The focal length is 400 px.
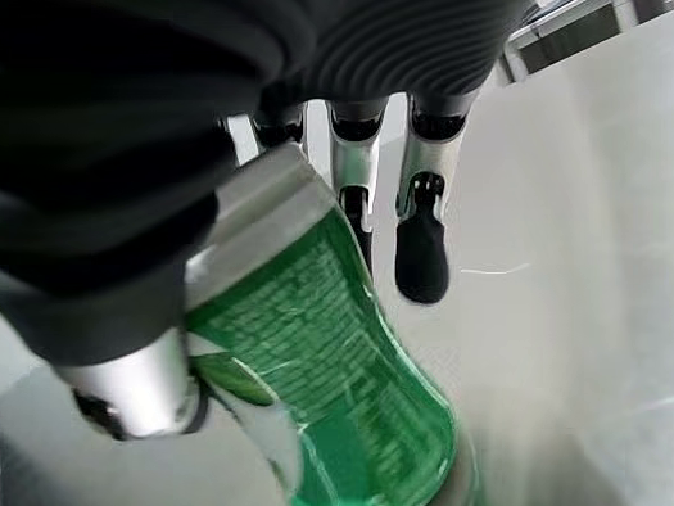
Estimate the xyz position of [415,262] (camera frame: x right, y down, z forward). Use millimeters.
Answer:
(24, 3, 124)

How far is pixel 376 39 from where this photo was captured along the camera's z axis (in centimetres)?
7.0

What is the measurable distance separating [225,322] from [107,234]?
4.0 cm

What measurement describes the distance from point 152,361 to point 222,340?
19mm

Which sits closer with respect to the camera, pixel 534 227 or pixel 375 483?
pixel 375 483

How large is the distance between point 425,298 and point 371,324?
0.095 feet

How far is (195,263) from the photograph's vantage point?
0.080 meters

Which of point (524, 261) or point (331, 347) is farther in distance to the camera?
point (524, 261)

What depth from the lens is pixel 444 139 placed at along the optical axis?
0.360ft

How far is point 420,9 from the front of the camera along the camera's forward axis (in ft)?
0.211

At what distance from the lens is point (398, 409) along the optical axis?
0.111 m

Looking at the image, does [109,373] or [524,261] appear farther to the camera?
[524,261]

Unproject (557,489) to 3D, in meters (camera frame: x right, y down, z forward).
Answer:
(0.061, 0.065, 0.113)

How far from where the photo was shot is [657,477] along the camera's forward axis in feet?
0.339

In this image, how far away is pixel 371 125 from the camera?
0.123 meters

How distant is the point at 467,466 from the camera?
0.134 metres

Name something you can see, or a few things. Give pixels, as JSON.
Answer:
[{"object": "green bottle", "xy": [338, 412]}]

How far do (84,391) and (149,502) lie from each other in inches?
7.14
